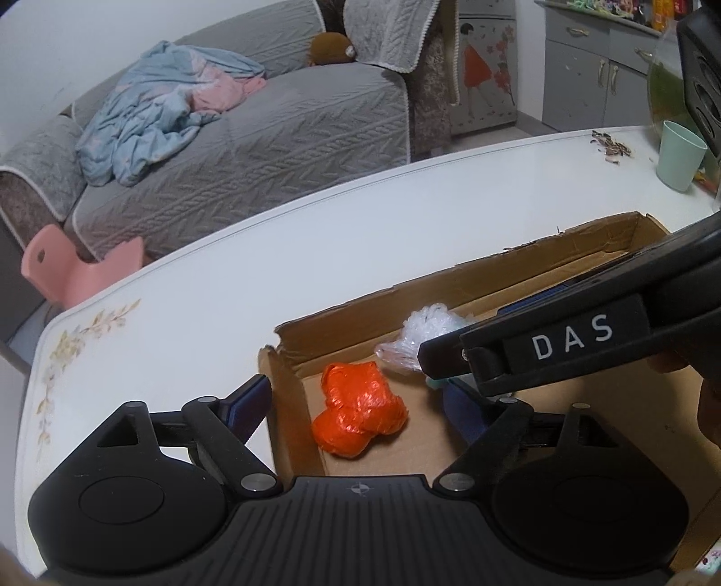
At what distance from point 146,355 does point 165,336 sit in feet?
0.085

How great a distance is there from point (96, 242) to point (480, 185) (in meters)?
1.061

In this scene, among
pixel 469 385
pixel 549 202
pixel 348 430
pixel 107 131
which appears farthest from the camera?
pixel 107 131

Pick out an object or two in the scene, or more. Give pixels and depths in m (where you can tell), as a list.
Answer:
- shallow cardboard box (449,279): 0.203 m
- pink stool (80,267): 0.766 m
- grey sofa (271,135): 0.846 m
- mint cup (677,156)
- white table (226,293): 0.288 m
- crumpled orange plastic bag (360,415): 0.169 m

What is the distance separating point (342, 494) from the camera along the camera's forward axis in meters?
0.057

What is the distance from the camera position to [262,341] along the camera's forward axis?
0.817ft

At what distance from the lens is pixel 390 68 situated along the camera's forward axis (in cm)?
81.2

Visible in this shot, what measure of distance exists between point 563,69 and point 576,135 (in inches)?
39.11

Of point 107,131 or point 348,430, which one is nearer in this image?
point 348,430

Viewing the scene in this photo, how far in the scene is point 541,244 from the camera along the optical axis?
0.209 m

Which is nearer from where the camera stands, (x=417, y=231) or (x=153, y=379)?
(x=153, y=379)

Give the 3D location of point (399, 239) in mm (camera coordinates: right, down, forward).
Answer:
(36, -59, 292)

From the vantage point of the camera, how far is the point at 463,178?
338mm

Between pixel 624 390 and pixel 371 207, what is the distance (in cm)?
27.8

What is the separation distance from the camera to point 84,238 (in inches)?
30.46

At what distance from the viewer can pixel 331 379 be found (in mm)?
184

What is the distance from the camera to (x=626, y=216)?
21.1 cm

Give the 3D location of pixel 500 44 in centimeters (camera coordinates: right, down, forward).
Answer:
(60.6, -111.9, 101.4)
